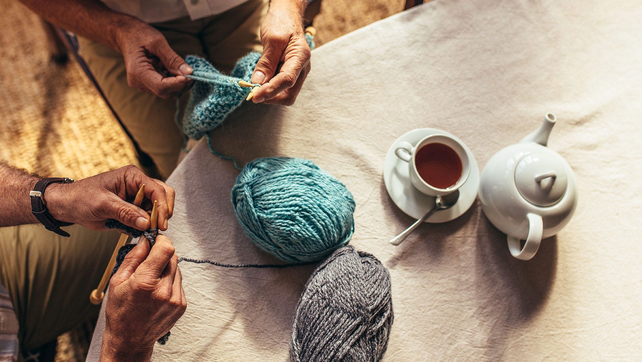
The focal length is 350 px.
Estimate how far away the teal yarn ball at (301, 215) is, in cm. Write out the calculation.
Edges: (233, 205), (355, 205)
True size across the view ≈ 22.2 cm
Size in the image = 355 - 233 = 122 px
Depth = focal length * true size / size in the image = 350 * 22.2 / 122 = 63.7 cm
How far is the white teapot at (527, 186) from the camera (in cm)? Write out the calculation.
Edges: (550, 113), (522, 259)
True size across the view ≈ 27.0 cm
Size in the image = sqrt((550 - 522)^2 + (259 - 113)^2) = 149 px
Depth = focal length * true size / size in the image = 350 * 27.0 / 149 = 63.4 cm
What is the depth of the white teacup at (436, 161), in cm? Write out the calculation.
Edges: (395, 155), (468, 155)
True size across the view ≈ 14.7 cm
Size in the image = 468 - 395 = 73 px
Depth = focal length * true size / size in the image = 350 * 14.7 / 73 = 70.5 cm
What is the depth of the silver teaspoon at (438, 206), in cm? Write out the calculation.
Edges: (389, 241), (458, 191)
True size across the view ≈ 17.4 cm
Size in the image = sqrt((458 - 389)^2 + (241 - 191)^2) = 85 px
Depth = focal length * true size / size in the image = 350 * 17.4 / 85 = 71.6 cm
